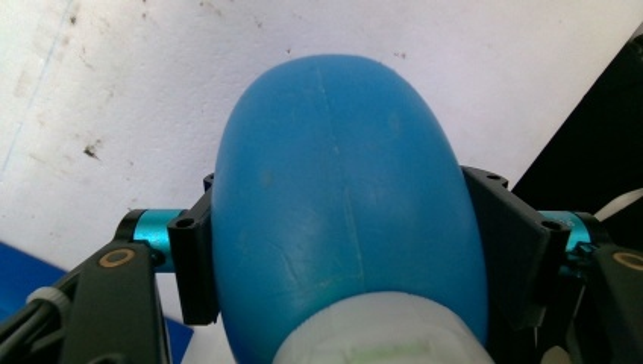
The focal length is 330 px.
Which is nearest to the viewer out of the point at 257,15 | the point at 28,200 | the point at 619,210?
the point at 257,15

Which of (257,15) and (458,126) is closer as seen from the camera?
(257,15)

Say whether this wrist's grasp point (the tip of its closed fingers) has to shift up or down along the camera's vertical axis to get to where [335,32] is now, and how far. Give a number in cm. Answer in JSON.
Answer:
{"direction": "up", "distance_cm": 9.1}

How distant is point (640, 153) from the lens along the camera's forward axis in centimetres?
33.3

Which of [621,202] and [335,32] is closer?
[335,32]

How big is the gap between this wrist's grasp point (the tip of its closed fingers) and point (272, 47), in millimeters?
124

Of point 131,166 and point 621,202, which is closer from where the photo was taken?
point 131,166

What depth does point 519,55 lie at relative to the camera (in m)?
0.207

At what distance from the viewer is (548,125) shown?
0.222m

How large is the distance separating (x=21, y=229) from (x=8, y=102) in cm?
8.3

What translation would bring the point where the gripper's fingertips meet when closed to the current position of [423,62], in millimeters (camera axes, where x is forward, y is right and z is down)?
(93, 54, -76)

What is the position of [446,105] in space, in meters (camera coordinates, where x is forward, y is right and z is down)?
(0.213, 0.081, -0.050)

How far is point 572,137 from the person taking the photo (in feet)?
1.135

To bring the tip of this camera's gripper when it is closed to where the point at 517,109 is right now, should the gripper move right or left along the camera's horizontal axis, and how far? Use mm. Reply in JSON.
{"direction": "right", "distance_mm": 120}

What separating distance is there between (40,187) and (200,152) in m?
0.106

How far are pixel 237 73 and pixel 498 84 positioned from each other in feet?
0.543

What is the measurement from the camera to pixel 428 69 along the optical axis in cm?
20.5

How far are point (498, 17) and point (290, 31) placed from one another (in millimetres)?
127

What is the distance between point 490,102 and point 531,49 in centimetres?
4.0

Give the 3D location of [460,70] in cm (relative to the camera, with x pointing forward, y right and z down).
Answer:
(20.7, 8.7, -7.1)

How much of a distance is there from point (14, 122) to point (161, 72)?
0.311 feet

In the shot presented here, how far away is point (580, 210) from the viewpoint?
36.0 centimetres

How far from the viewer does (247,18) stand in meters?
0.191

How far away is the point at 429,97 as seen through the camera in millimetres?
211

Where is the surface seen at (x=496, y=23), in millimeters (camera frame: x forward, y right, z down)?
(200, 107, -97)

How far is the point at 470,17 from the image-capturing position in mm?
198

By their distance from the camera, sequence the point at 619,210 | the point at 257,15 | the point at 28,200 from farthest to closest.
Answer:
the point at 619,210 > the point at 28,200 > the point at 257,15
